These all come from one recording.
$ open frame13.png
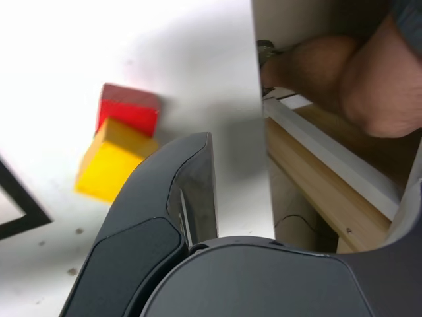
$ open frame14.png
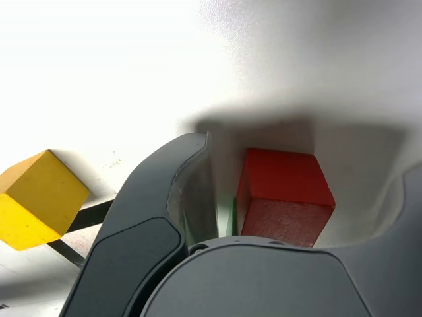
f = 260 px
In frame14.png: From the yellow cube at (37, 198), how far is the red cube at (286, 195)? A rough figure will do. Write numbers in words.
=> one hundred thirty-five millimetres
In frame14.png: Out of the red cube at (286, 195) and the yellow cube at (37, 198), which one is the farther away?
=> the yellow cube
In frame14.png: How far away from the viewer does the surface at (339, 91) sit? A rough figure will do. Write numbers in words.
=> one hundred twenty-five millimetres
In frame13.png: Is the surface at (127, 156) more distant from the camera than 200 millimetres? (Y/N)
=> N
